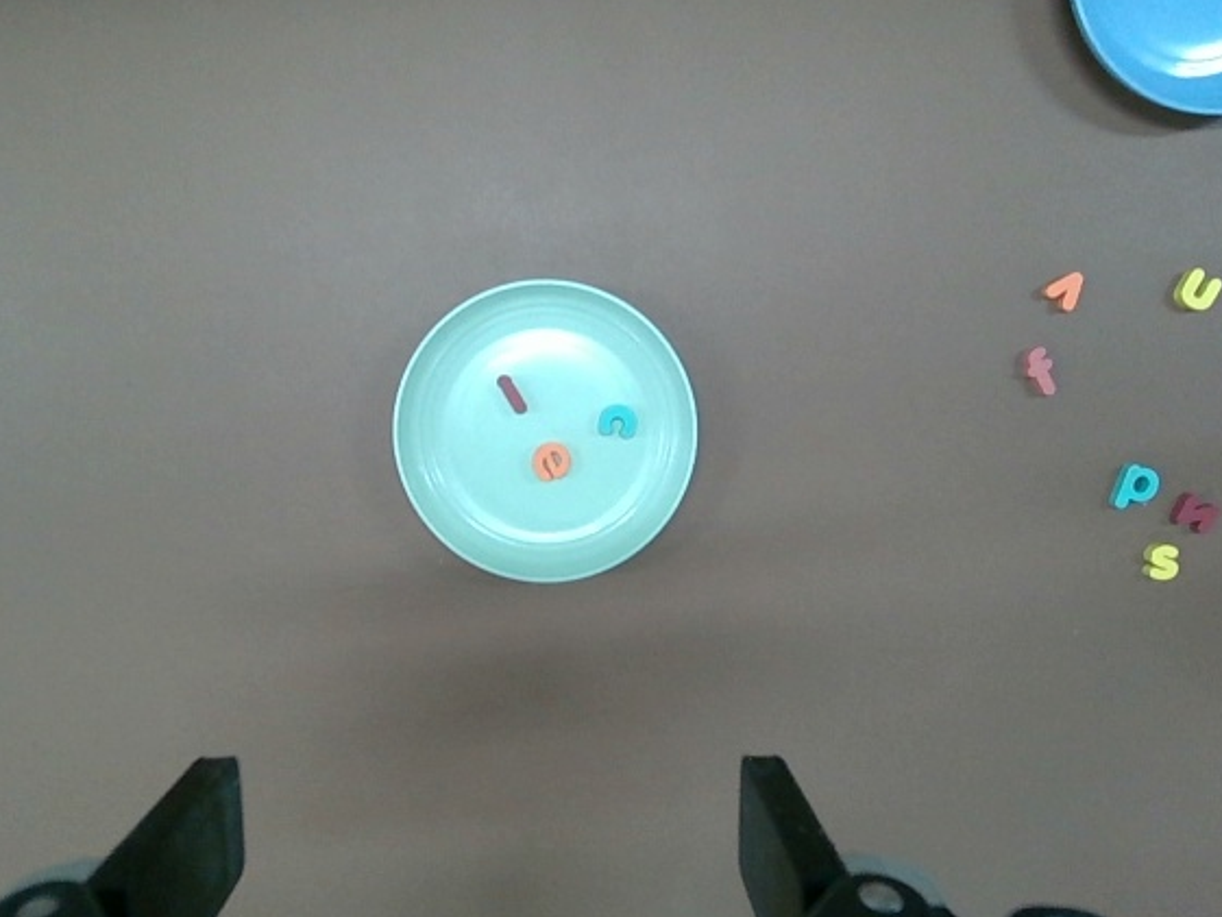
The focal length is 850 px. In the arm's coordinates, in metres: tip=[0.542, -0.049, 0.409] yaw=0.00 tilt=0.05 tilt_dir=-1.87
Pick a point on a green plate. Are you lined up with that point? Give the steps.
Green plate: at (475, 497)
Going straight down, the gripper lands at: (540, 467)
Error right in the picture ≈ -0.044 m
Error up in the picture ≈ -0.020 m
Picture right, in the arm's axes = (cos(yaw), sin(yaw)) = (cos(0.00), sin(0.00)) = (1.000, 0.000)
Picture up, in the arm's axes = (-sin(yaw), cos(yaw)) = (0.000, 1.000)
Move = error right × picture right + error up × picture up = -0.044 × (1.000, 0.000) + (-0.020) × (0.000, 1.000) = (-0.044, -0.020) m
Goal = tip + move = (0.542, -0.049) + (-0.044, -0.020) = (0.498, -0.069) m
Distance to move = √((-0.044)² + (-0.020)²) = 0.048 m
Lined up (within 0.02 m)? 0.048 ≥ 0.02, so no
